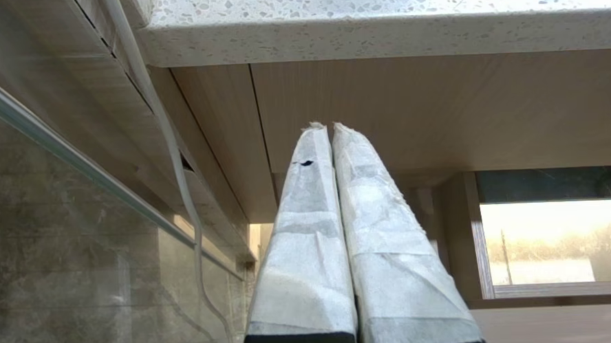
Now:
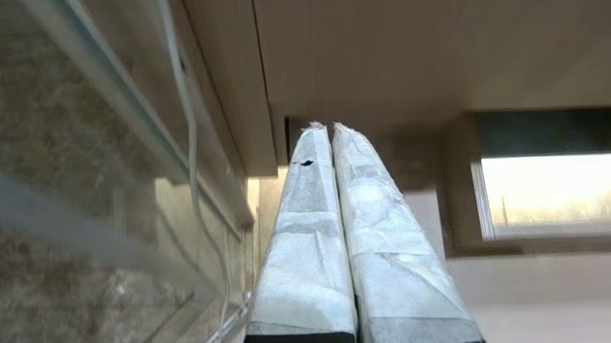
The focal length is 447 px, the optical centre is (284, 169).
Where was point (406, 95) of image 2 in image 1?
[408, 166]
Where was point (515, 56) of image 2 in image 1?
[515, 140]
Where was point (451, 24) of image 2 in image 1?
[453, 120]
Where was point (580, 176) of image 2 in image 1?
[579, 222]
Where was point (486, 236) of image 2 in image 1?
[485, 295]
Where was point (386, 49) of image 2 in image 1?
[389, 138]
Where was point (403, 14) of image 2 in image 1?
[406, 115]
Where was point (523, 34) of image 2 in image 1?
[524, 126]
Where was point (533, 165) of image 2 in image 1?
[533, 210]
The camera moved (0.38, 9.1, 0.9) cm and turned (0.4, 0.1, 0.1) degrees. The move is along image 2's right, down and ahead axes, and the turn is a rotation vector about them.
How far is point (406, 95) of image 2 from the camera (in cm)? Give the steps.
In image 1: (408, 166)
Lens distortion: small
Without the rotation = (408, 166) rotated by (-0.4, -0.1, -0.1) degrees = (407, 169)
Shift in y = 169 - 95 = 74 px
Pixels from centre = 169 - 169 = 0 px
Depth = (focal length · move down - pixels from centre · move ahead) / shift = (447 · 9.1 - 0 · 0.9) / 74 = (4067.7 - 0) / 74 = 4067.7 / 74 = 55.0 cm
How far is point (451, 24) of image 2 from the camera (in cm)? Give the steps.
In image 1: (453, 120)
Lens distortion: small
Without the rotation = (453, 120) rotated by (-0.4, -0.1, -0.1) degrees = (452, 123)
Shift in y = 123 - 24 = 99 px
Pixels from centre = 123 - 169 = -46 px
Depth = (focal length · move down - pixels from centre · move ahead) / shift = (447 · 9.1 - (-46) · 0.9) / 99 = (4067.7 - (-41.4)) / 99 = 4109.1 / 99 = 41.5 cm
